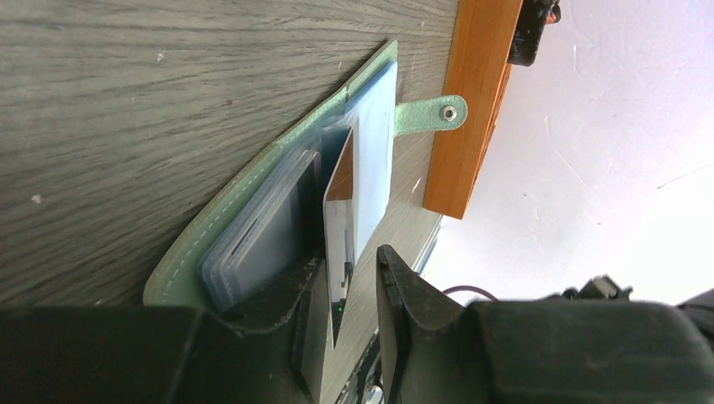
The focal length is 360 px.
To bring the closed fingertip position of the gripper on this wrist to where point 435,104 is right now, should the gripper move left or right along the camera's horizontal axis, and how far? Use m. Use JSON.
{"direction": "right", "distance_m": 0.051}

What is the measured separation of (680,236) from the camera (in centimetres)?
55.8

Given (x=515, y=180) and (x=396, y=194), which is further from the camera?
(x=515, y=180)

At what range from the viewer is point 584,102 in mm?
541

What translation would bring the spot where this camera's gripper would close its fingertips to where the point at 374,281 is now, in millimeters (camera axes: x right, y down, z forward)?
(17, 47, 158)

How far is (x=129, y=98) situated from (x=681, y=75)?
65.5cm

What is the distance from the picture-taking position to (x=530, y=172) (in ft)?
2.009

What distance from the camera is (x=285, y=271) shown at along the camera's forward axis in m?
0.107

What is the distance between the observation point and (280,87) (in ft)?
0.354

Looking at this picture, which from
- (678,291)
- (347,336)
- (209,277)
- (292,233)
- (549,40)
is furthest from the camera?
(678,291)

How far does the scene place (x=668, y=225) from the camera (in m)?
0.559

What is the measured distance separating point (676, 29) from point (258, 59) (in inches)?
24.00

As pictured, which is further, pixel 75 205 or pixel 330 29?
pixel 330 29

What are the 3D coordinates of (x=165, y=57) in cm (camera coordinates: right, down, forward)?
(-3.7, -2.9, 7.1)

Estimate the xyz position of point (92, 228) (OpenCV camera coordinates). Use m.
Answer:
(-0.049, 0.004, 0.067)

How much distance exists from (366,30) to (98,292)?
0.434 ft

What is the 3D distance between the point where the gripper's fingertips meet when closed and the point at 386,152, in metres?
0.067

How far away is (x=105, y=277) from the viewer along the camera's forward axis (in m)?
0.073

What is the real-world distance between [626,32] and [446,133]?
342mm

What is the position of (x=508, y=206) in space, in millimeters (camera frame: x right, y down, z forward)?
(272, 4, 652)

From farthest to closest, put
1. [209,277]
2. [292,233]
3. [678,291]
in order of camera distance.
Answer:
[678,291], [292,233], [209,277]

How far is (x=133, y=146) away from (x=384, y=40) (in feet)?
0.444

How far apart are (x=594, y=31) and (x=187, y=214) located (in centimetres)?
61.1

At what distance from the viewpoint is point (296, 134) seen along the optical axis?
0.119 m

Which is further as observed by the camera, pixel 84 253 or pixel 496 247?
pixel 496 247

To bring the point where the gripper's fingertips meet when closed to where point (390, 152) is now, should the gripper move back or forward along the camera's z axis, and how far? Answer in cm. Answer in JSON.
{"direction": "forward", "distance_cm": 5.2}

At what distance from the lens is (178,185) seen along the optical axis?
0.083 metres
